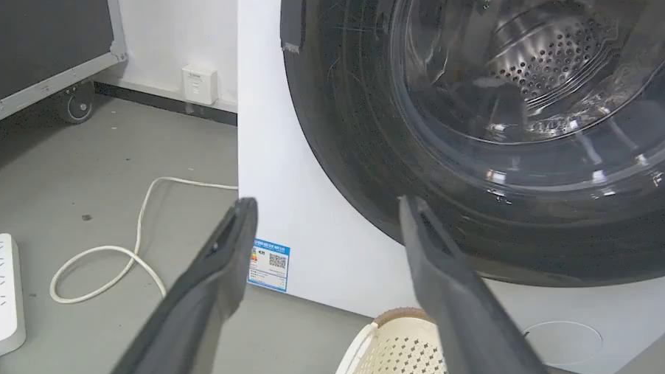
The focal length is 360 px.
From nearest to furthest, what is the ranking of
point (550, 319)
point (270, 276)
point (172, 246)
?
point (550, 319), point (270, 276), point (172, 246)

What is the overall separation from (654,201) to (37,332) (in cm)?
81.4

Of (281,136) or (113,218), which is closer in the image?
(281,136)

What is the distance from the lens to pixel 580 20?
32.8cm

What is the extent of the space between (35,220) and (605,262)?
3.134 ft

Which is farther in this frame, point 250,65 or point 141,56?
point 141,56

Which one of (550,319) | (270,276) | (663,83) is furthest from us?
(270,276)

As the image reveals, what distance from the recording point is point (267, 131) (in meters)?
0.435

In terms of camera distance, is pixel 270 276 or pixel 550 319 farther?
pixel 270 276

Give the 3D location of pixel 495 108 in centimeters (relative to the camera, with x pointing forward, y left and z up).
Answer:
(39.0, -17.6, 8.5)

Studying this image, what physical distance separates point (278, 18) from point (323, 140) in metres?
0.130

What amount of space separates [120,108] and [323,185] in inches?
38.84

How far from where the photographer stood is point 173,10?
0.962 m

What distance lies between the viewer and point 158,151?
967 mm

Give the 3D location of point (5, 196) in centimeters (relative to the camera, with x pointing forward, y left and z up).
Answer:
(76.7, 72.1, -2.1)

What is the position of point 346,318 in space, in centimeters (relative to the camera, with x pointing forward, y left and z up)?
(62.0, -2.2, -22.6)

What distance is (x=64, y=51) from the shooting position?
2.813 feet

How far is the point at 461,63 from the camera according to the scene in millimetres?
373

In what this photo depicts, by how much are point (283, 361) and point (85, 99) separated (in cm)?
96.1

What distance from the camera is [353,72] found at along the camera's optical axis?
35.2 cm

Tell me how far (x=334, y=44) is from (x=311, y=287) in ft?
1.273

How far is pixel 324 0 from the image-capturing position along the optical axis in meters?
0.315

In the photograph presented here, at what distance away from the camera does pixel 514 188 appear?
1.295ft
